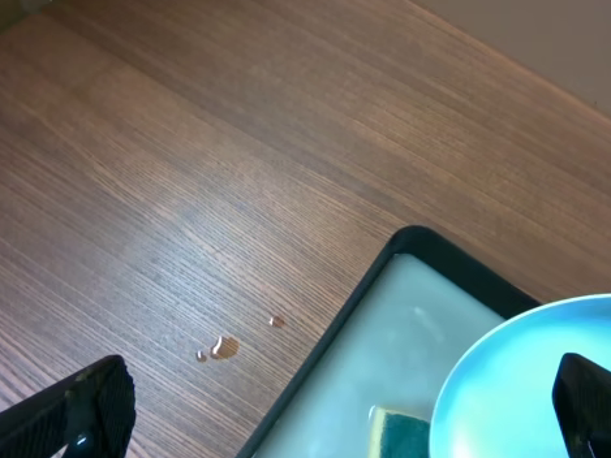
Point (511, 202) lies at roughly 14.9 inches from the camera.
Point (8, 435) lies at roughly 2.6 inches from the camera.
The estimated depth of point (437, 107) from the camera is 16.5 inches.
The distance from the camera to point (340, 12) exceeds that to point (334, 286) by 5.2 inches.
Point (283, 43) is at a depth of 17.4 inches.
Relative to the camera, point (301, 337) sits at a depth of 12.5 inches.
As the crow flies, point (437, 107) to point (334, 286) is 8.7 inches.
